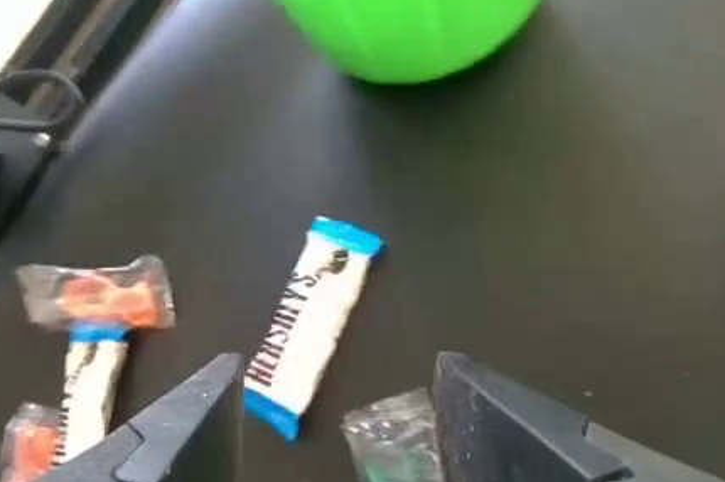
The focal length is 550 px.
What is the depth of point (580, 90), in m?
0.233
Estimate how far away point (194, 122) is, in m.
0.308
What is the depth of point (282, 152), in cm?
27.9
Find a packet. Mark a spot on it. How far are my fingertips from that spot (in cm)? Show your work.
Where the fingertips would meet: at (348, 374), depth ≈ 10.9 cm
Packet: at (324, 287), depth ≈ 24.1 cm
Forward = object depth − fingertip depth = 24.1 − 10.9 = 13.2 cm
Right of the fingertips ≈ 0.2 cm
Down from the fingertips ≈ -1.6 cm
Total distance = √(forward² + right² + down²) = √(13.2² + 0.2² + (-1.6)²) = 13.3 cm
